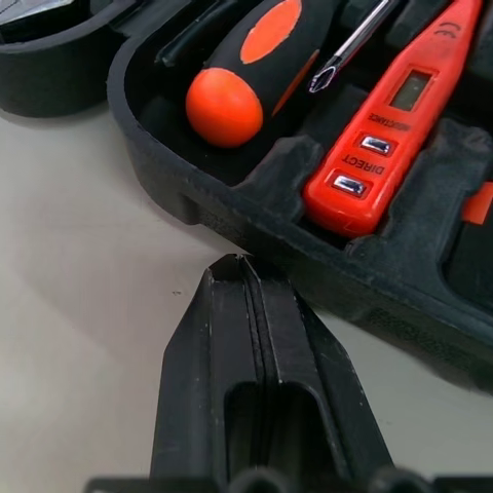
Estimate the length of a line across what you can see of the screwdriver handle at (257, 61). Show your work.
True span ≈ 2.2 cm
Opposite edges: (225, 38), (294, 88)
Apparent span = √((294 - 225)² + (88 - 38)²) = 85 px
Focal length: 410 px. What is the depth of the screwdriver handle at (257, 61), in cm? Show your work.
Distance from the camera = focal length · true span / apparent span = 410 · 2.2 / 85 = 10.6 cm
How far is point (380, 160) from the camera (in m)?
0.092
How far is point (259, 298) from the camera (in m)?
0.075
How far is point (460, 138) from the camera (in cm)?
9.5
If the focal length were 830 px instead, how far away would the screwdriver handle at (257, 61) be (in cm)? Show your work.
Distance from the camera = focal length · true span / apparent span = 830 · 2.2 / 85 = 21.5 cm
